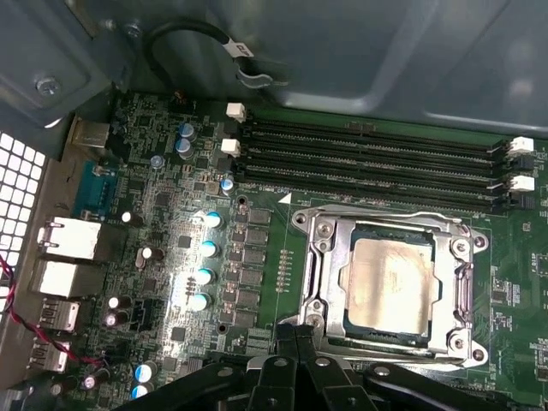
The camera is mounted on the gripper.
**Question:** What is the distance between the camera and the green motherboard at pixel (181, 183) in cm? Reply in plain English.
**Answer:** It's roughly 18.4 cm from the lens.

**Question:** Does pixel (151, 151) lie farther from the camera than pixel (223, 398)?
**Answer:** Yep

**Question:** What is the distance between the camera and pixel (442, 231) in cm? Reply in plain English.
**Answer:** Approximately 17.3 cm.

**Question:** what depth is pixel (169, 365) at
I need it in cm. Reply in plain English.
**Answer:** Approximately 16.5 cm.

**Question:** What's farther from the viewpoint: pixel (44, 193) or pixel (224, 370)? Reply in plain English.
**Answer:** Probably pixel (44, 193).

